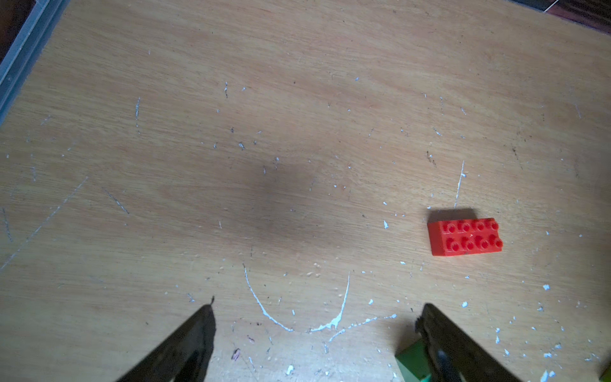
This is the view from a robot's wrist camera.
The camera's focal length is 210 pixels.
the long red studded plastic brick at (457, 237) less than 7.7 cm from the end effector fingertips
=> No
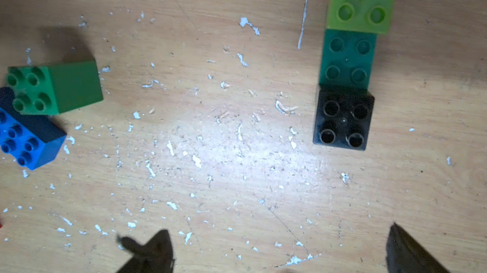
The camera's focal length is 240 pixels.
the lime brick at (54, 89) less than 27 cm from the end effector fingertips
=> Yes
